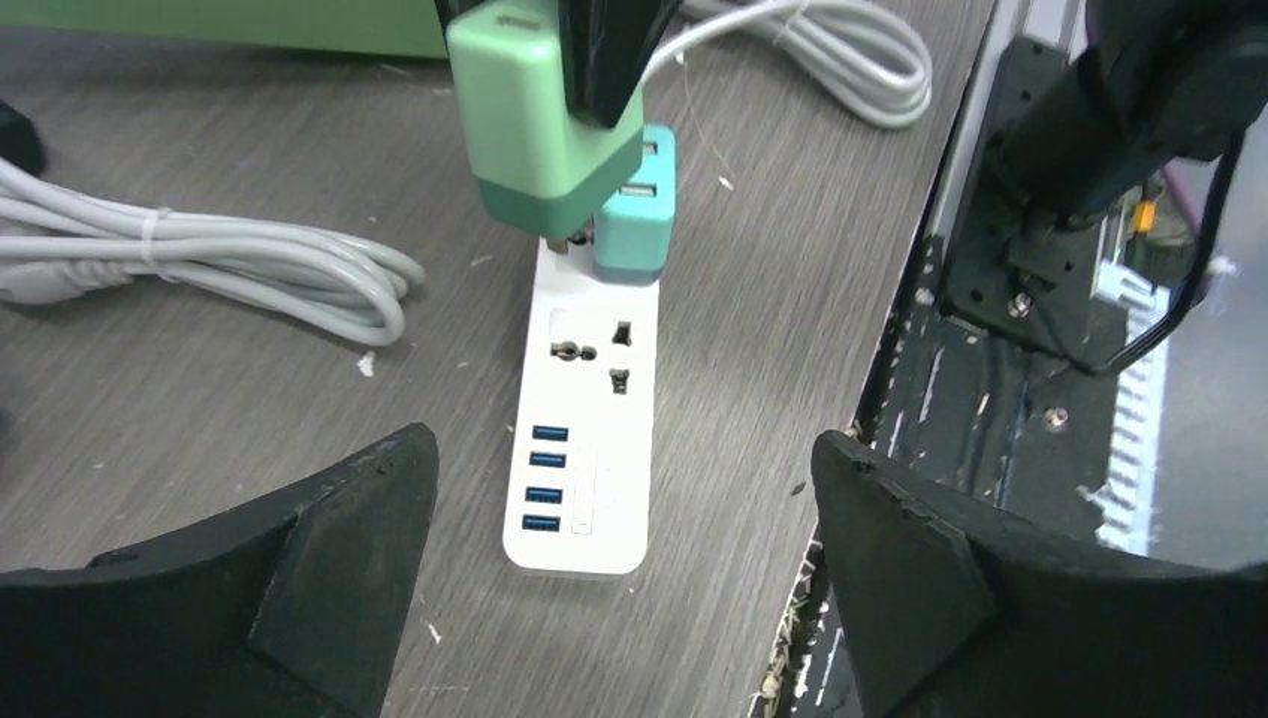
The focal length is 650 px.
1. Does the white socket strip have a width larger than 2cm?
1. No 2. Yes
2
2. The white socket strip — how long is it?
1. 3cm 2. 5cm 3. 7cm 4. 11cm
4
